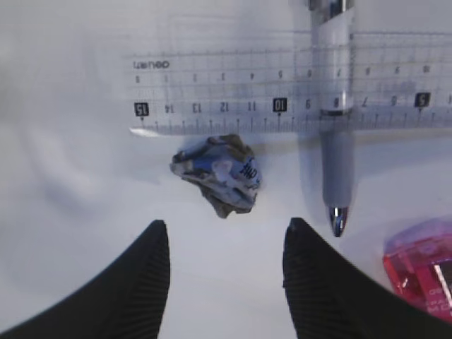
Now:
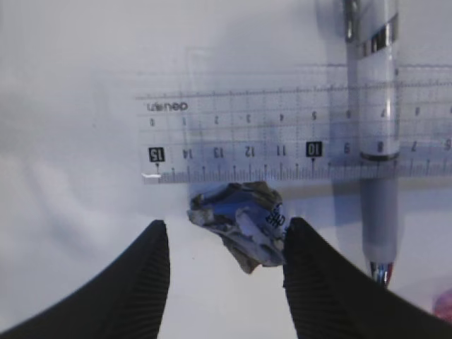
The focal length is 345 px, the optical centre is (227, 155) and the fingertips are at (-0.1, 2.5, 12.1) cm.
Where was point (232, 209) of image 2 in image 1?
[210, 162]
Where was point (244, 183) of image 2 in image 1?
[219, 136]
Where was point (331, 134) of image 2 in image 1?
[295, 91]
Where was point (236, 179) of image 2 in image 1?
[212, 133]
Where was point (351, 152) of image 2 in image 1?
[311, 108]
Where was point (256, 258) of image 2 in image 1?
[229, 202]
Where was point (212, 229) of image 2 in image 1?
[191, 177]
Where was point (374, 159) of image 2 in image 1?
[331, 114]
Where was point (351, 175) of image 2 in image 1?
[311, 128]
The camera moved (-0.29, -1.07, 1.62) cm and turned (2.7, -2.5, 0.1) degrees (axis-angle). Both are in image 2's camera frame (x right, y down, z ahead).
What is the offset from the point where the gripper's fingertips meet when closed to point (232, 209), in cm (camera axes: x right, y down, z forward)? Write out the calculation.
Match in image 1: (210, 162)
Lens distortion: small
With the camera's turn undone = (210, 162) rotated by (-2.7, 2.5, -0.1) degrees = (225, 178)
Disparity in y = 178 - 209 = -31 px
Pixels from centre = 178 - 155 = 23 px
Depth = (focal length · move down - pixels from centre · move ahead) / disparity = (345 · (-1.07) - 23 · 1.62) / (-31) = (-369.15 - 37.26) / (-31) = -406.41 / (-31) = 13.1 cm
Right of the camera = (x - centre x) · depth / focal length = (232 - 227) · 13.1 / 345 = 0.2 cm
Down from the camera = (y - centre y) · depth / focal length = (209 - 155) · 13.1 / 345 = 2.1 cm
From the fingertips = (right, down, depth) - fingertips = (0.2, 2.1, 13.1) - (-0.1, 2.5, 12.1) = (0.3, -0.4, 1.0) cm
Between the fingers? maybe
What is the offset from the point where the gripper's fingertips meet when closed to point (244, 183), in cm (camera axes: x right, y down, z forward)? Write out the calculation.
Match in image 1: (219, 136)
Lens distortion: small
With the camera's turn undone = (219, 136) rotated by (-2.7, 2.5, -0.1) degrees = (234, 152)
Disparity in y = 152 - 183 = -31 px
Pixels from centre = 152 - 155 = -3 px
Depth = (focal length · move down - pixels from centre · move ahead) / disparity = (345 · (-1.07) - (-3) · 1.62) / (-31) = (-369.15 - (-4.86)) / (-31) = -364.29 / (-31) = 11.8 cm
Right of the camera = (x - centre x) · depth / focal length = (244 - 227) · 11.8 / 345 = 0.6 cm
Down from the camera = (y - centre y) · depth / focal length = (183 - 155) · 11.8 / 345 = 1.0 cm
From the fingertips = (right, down, depth) - fingertips = (0.6, 1.0, 11.8) - (-0.1, 2.5, 12.1) = (0.7, -1.5, -0.3) cm
Between the fingers? maybe
